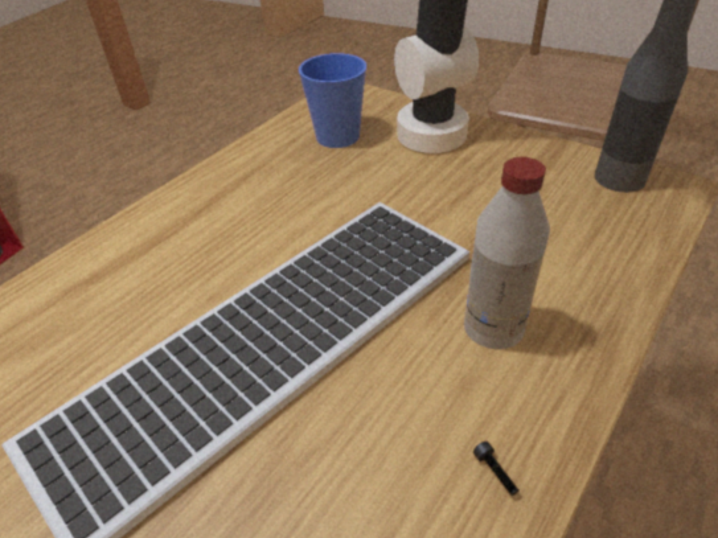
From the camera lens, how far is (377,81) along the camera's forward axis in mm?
2696

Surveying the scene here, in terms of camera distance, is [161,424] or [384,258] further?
[384,258]

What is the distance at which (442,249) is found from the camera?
0.579 m

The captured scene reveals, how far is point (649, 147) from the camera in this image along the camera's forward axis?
2.048ft

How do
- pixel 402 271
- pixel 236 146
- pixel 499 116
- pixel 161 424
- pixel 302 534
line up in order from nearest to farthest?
pixel 302 534, pixel 161 424, pixel 402 271, pixel 236 146, pixel 499 116

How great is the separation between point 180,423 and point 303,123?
0.515 m

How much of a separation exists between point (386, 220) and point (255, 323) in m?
0.193

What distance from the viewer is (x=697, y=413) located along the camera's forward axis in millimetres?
1308

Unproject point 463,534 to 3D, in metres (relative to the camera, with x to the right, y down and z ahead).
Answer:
(0.073, 0.185, 0.382)

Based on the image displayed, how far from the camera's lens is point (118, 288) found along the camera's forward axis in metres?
0.580

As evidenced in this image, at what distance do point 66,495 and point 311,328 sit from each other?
22.8 centimetres

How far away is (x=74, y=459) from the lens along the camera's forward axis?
419 millimetres

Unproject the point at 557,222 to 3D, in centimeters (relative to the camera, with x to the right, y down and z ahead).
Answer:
(22.4, -5.2, 62.9)

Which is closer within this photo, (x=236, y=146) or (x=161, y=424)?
(x=161, y=424)

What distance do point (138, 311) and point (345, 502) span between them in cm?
29.1

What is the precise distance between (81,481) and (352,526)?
20.2 centimetres

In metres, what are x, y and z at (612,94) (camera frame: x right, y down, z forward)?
(0.687, -0.472, 1.516)

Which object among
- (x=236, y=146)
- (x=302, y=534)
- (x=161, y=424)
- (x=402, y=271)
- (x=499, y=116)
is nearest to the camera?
(x=302, y=534)

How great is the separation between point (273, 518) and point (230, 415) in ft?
0.292

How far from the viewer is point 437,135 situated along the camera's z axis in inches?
28.50

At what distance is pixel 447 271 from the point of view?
0.566m

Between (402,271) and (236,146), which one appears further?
(236,146)

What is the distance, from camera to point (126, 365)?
0.487 m
